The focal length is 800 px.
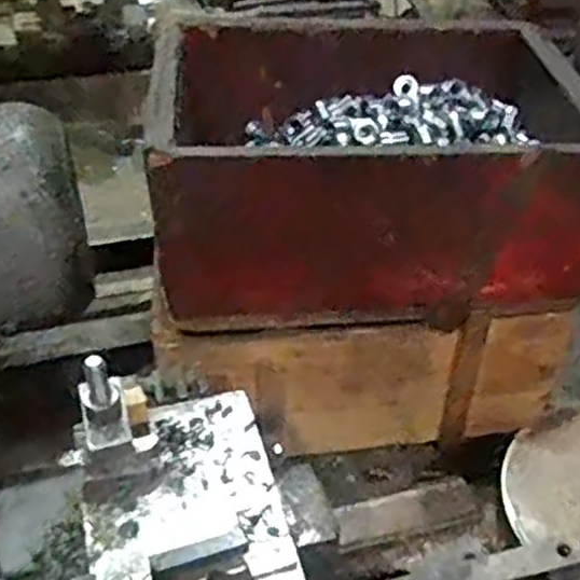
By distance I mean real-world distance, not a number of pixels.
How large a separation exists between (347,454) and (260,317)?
0.193m

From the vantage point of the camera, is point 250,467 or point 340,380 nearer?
point 250,467

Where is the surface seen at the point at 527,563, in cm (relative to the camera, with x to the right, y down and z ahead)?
(15.0, 17.2, 49.1)

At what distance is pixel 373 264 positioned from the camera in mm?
612

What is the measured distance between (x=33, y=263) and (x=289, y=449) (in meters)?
0.274

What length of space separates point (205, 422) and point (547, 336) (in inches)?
12.67

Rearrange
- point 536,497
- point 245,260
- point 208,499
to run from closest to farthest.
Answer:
point 208,499, point 536,497, point 245,260

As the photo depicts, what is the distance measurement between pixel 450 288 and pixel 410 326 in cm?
5.0

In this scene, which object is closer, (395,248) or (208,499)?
(208,499)

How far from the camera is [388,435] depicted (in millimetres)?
753

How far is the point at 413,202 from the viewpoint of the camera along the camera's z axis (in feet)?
1.870

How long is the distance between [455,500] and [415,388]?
0.166m

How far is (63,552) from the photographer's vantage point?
0.513 meters

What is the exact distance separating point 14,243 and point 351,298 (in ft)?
0.868

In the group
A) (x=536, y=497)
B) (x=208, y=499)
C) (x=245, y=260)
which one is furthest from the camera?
(x=245, y=260)

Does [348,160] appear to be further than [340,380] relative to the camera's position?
No

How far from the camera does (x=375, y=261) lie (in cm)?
61.0

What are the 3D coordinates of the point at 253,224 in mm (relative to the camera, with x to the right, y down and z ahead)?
(-25, -47, 581)

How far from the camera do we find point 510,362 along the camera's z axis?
27.90 inches

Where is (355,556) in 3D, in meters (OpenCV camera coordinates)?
(0.046, 0.188, 0.559)

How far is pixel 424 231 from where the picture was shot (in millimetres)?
590

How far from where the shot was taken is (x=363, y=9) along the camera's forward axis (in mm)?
969

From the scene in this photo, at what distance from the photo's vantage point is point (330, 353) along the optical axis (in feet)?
2.184
